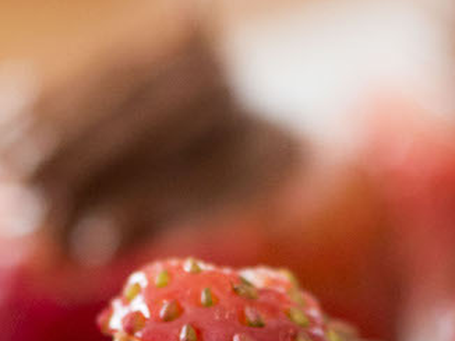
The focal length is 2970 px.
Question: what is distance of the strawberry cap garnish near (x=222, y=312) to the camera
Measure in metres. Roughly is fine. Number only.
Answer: 0.20

